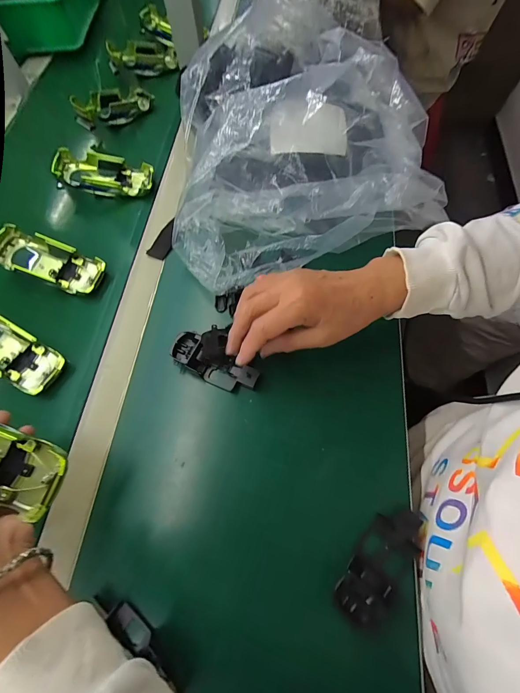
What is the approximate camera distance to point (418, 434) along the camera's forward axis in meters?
0.394

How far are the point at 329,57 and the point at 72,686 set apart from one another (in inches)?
26.48

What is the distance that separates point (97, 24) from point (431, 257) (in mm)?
952

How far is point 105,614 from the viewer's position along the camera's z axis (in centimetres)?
26.8

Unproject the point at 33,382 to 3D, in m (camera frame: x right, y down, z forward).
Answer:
(-0.258, 0.041, 0.368)

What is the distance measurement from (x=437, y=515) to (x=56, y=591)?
288mm

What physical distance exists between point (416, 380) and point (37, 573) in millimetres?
982

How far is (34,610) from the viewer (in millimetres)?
183

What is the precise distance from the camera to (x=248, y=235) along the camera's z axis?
435mm

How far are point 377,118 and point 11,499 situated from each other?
0.505 meters

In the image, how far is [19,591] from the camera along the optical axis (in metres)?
0.185

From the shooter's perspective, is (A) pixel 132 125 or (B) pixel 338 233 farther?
(A) pixel 132 125

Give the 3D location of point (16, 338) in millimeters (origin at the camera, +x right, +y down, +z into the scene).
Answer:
(-294, -10, 389)

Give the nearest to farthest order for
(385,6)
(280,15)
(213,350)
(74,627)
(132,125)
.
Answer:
1. (74,627)
2. (213,350)
3. (280,15)
4. (132,125)
5. (385,6)

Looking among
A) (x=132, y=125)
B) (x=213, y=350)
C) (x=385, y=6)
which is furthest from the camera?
(x=385, y=6)

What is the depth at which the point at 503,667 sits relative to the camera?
15.5 centimetres

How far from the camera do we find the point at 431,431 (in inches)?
15.09

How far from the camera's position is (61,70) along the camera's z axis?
27.65 inches

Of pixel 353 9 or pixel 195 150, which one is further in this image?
pixel 353 9

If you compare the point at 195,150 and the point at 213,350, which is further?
the point at 195,150

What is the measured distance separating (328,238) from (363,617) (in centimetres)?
38.0

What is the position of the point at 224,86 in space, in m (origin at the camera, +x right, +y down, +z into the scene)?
(-0.045, -0.330, 0.410)

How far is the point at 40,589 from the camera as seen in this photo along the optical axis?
0.195 meters
